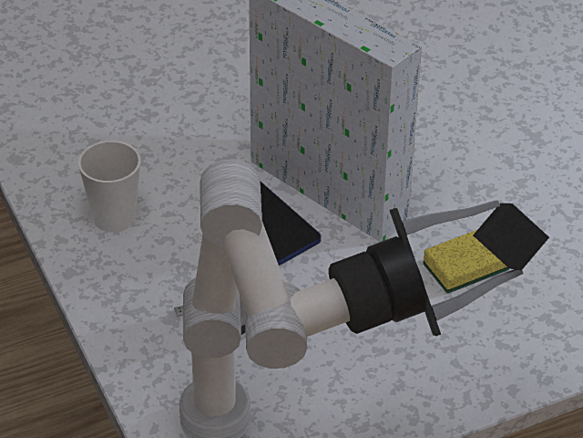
Given the block at (x=511, y=236) and the cup at (x=111, y=183), return the one farther from the camera.
Answer: The cup
Please estimate how far the point at (x=485, y=63) lies from the sponge at (x=461, y=262).
Answer: 1.4 feet
Could you work out the distance between the point at (x=283, y=139) and the box at (x=334, y=108)?
Answer: 0.4 feet
Report the depth value at the sponge at (x=461, y=262).
Answer: 6.9 feet
Estimate how far the block at (x=511, y=236) lies from the cup at (x=111, y=183) in the physical scene.
Answer: 1.8 feet
From the camera, how far is the box at (x=334, y=108)?
Answer: 6.8 feet
From the camera, how far is the point at (x=487, y=330)?
Answer: 6.7 feet
I want to know how far the point at (x=307, y=422) is from the camera.
Answer: 6.4 feet
